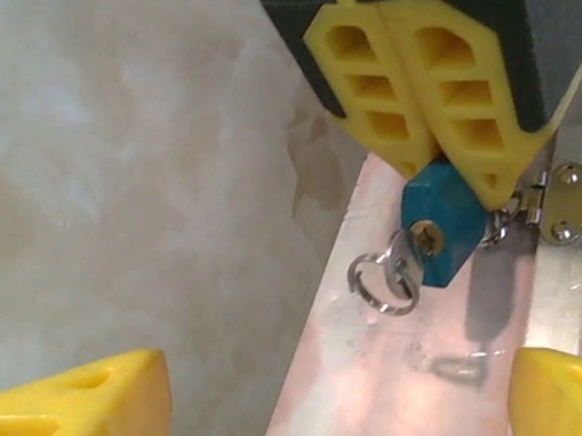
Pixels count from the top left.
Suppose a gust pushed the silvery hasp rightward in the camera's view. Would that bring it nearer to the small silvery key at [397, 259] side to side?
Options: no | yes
no
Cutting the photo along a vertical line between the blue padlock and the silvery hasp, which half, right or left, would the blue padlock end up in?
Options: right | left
left
